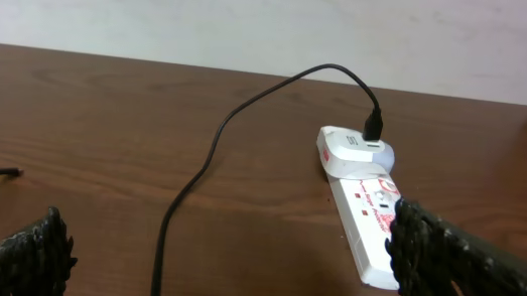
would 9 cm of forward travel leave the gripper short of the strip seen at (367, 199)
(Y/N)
Y
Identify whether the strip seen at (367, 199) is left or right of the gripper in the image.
right
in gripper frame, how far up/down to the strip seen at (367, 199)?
13.1 cm down
